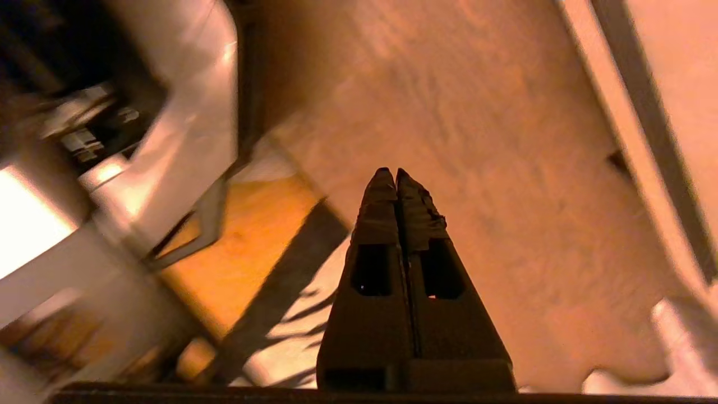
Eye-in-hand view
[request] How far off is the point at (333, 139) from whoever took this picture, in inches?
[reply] approx. 24.2 in
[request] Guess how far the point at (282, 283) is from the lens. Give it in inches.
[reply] approx. 30.0 in
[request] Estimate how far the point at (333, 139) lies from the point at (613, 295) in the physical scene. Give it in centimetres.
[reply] approx. 61.7 cm
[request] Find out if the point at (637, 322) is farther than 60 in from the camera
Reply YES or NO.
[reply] NO
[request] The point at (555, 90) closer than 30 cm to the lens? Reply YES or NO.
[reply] NO
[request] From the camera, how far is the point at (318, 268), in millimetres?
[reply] approx. 750 mm
